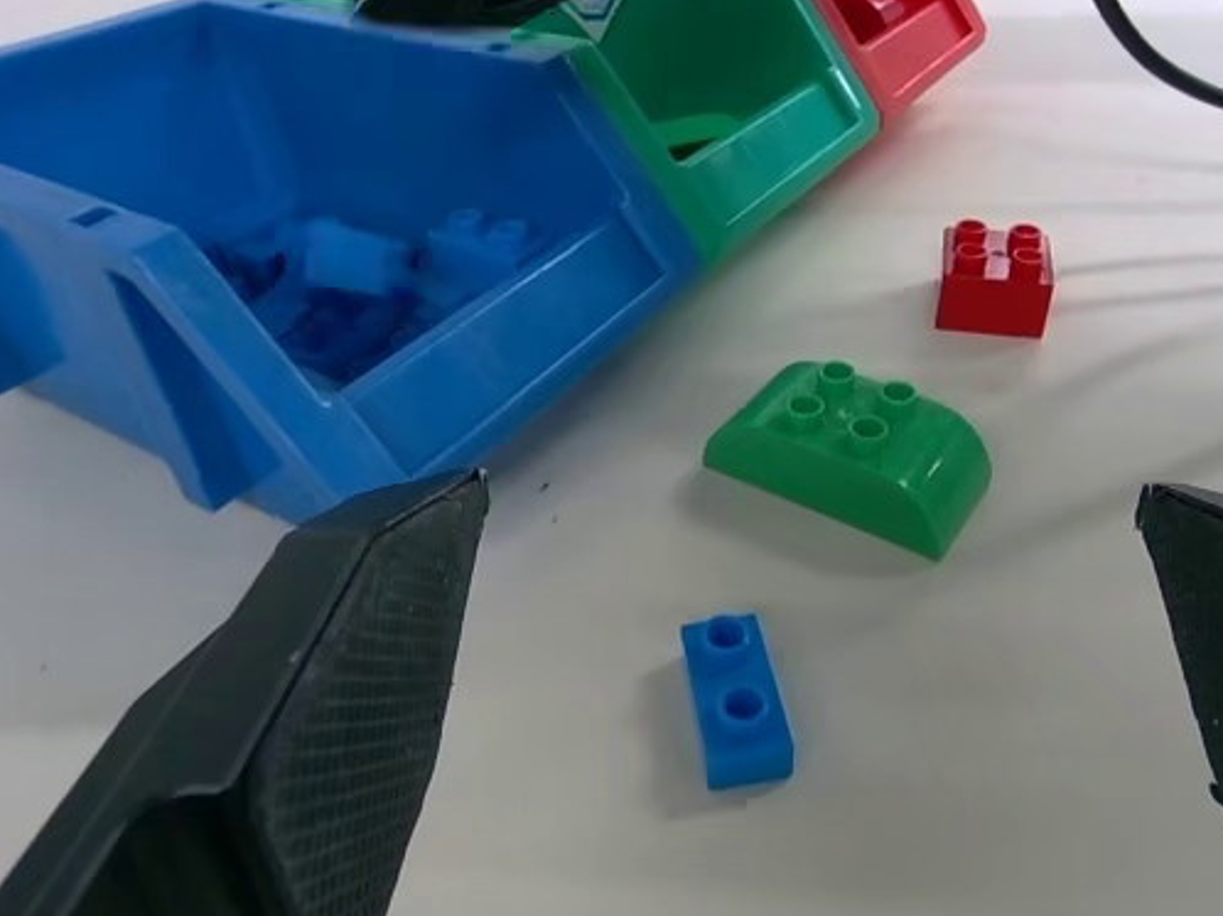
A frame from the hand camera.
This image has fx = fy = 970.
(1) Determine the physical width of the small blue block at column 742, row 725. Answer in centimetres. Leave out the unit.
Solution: 1.6
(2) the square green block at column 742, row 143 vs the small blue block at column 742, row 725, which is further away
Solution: square green block
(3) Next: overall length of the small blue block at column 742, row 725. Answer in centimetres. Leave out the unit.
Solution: 3.3
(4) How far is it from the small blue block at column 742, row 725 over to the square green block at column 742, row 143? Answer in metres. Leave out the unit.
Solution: 0.186
